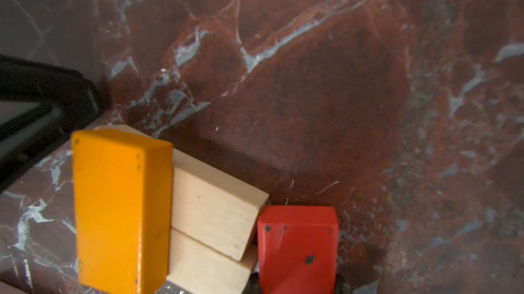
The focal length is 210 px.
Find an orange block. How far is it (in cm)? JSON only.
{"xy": [122, 163], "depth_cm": 7.5}
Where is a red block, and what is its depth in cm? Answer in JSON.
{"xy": [298, 231], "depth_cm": 7.6}
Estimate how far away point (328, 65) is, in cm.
8.0
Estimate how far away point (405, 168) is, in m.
0.082
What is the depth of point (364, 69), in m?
0.078
